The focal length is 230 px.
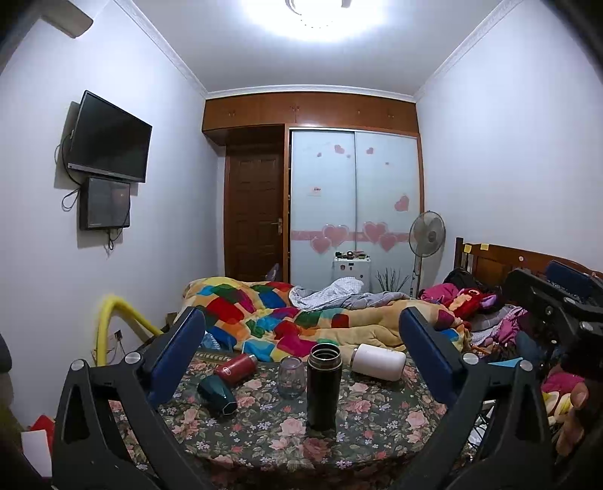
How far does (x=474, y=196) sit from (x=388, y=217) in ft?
3.509

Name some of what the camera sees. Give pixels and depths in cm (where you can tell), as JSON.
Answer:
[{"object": "red bottle", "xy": [236, 368], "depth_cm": 52.3}, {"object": "clear glass", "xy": [291, 377]}, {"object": "patchwork quilt", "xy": [286, 320], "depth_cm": 102.6}, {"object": "tall black flask", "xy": [323, 388], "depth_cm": 34.9}, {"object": "dark green cup", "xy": [216, 395], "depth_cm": 40.6}, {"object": "floral table", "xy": [377, 423], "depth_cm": 37.3}]

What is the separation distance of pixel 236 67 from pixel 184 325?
2.573 meters

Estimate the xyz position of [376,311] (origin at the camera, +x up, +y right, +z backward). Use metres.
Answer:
(-0.309, 0.337, -0.980)

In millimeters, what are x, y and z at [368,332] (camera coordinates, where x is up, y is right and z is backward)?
(-373, 276, -895)

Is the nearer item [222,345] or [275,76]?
[222,345]

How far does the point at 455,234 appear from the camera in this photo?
1769mm

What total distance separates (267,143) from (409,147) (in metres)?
1.854

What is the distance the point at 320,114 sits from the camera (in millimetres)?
2326

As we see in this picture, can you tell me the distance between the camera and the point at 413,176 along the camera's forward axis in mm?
2375

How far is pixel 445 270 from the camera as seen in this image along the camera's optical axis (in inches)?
76.43

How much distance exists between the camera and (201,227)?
8.491 feet

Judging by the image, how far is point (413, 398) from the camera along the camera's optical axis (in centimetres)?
43.1

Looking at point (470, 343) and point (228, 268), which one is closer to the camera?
point (470, 343)

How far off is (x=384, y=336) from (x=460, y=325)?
1.332ft

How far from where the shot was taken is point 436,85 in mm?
1679

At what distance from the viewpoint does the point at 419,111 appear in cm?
220.3

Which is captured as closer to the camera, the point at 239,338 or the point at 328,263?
the point at 239,338
